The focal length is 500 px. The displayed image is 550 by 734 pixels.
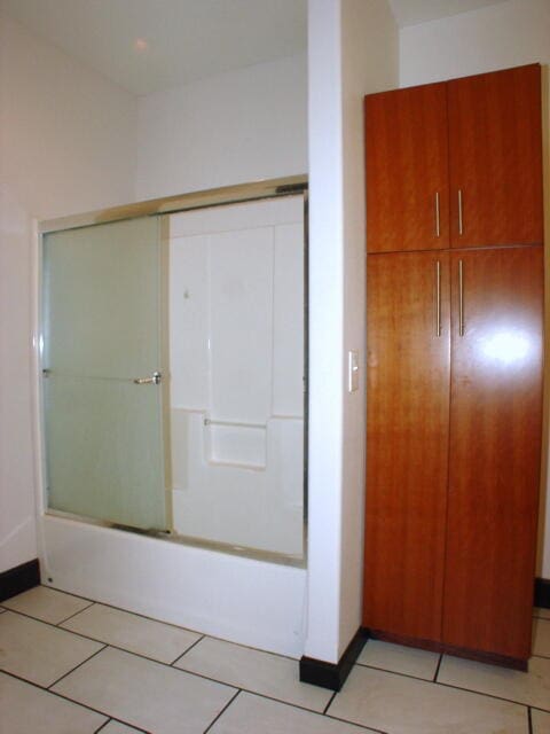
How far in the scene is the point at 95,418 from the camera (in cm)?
239

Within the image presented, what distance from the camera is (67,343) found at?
243 centimetres

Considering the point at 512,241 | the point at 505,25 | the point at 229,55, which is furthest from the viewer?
the point at 229,55

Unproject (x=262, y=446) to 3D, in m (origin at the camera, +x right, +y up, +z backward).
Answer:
(-0.07, -0.45, -2.84)

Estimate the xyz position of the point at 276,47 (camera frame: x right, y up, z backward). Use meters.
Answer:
(0.01, 1.61, -2.54)

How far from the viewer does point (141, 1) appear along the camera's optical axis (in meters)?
2.18

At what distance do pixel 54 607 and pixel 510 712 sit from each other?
181 centimetres

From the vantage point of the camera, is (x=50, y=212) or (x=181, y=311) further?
(x=181, y=311)

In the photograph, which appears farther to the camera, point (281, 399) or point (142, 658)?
point (281, 399)

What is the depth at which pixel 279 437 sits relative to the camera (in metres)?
2.79

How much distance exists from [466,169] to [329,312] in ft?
2.31

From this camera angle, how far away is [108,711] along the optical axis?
156 cm

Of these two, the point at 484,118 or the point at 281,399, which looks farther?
the point at 281,399

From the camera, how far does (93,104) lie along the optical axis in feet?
9.05

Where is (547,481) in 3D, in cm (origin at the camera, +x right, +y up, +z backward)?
(118, -49, -218)

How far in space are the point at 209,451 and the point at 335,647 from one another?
1.48 m

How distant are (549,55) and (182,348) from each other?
229 cm

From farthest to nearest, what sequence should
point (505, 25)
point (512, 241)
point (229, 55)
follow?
1. point (229, 55)
2. point (505, 25)
3. point (512, 241)

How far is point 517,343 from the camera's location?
1696 millimetres

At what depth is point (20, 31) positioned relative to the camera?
2322mm

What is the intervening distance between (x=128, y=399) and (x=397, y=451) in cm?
122

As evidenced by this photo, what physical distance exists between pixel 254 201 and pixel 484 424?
46.0 inches

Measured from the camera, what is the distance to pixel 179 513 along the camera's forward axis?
253cm
